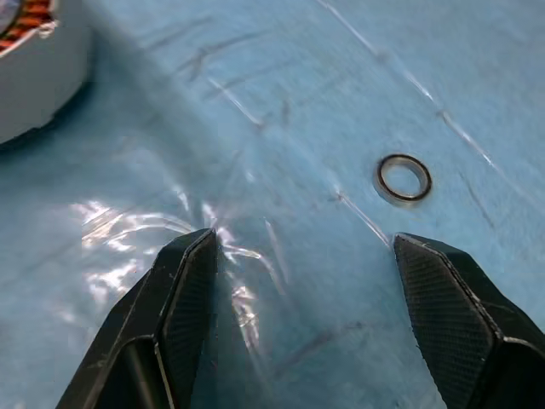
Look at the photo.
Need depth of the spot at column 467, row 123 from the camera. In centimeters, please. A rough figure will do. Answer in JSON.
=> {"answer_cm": 13}
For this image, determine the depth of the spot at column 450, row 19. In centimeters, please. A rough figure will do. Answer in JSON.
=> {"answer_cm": 16}
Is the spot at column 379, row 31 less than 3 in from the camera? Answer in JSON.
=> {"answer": false}
